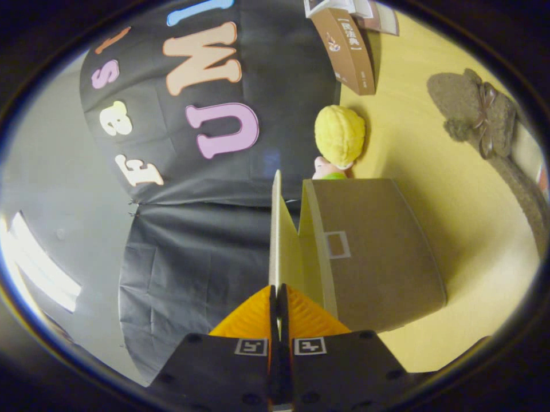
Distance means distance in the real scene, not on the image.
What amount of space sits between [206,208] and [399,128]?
0.997 meters

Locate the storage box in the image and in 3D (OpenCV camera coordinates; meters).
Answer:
(373,252), at (0.115, 0.061, 0.192)

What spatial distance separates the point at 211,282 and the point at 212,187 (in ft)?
1.900

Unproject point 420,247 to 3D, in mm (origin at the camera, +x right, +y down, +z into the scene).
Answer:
(195, 62, 192)

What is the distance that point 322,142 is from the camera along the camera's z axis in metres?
0.429

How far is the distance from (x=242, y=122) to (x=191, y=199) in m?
0.614

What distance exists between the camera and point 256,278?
2.615 feet

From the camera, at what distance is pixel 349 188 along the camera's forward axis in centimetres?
27.2

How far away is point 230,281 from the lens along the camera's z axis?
798mm

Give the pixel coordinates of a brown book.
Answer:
(348, 49)

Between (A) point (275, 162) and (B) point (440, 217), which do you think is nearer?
(B) point (440, 217)

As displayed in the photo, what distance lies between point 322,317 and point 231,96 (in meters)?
0.791

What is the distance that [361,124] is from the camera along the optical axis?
1.165ft

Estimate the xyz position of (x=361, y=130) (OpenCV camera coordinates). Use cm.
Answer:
(19.0, -19.7, 35.7)

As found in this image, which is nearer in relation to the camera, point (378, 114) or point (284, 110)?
point (378, 114)

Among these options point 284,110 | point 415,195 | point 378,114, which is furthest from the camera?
point 284,110

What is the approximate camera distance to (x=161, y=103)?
581 mm

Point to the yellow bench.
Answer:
[471, 240]

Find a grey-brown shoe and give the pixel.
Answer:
(488, 120)

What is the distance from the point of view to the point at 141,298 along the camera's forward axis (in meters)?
0.744

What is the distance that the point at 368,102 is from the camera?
0.325 meters
